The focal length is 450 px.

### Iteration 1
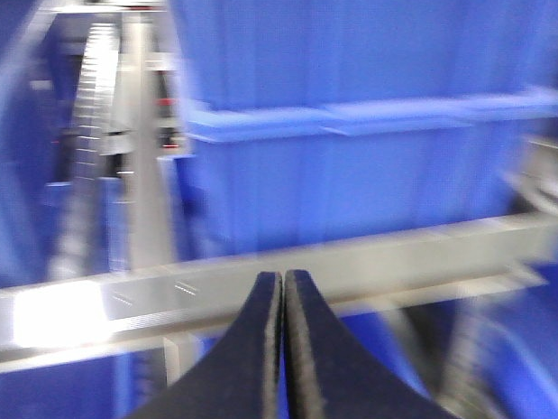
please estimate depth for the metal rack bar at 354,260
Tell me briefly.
About 509 mm.
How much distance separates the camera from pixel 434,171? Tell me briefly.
Pixel 434,171 sits about 477 mm away.

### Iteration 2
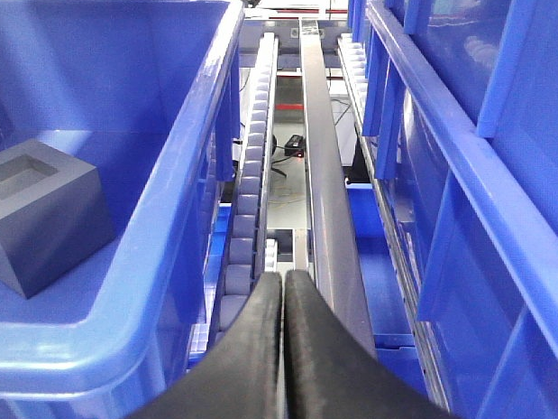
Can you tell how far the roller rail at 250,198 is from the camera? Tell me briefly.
501 mm from the camera.
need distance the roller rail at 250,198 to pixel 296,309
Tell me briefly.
approx 407 mm
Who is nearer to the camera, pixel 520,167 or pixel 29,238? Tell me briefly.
Pixel 520,167 is closest.
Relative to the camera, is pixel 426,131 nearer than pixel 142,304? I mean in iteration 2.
Nope.
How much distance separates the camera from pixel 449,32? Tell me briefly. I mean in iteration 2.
310 mm.
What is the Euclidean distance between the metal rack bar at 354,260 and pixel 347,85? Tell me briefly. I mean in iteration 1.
The distance is about 201 mm.
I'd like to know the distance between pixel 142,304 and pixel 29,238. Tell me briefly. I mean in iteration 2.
Around 238 mm.
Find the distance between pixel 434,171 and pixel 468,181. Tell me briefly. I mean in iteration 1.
I'd say 49 mm.
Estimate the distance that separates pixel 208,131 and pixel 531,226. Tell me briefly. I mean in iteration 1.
~402 mm
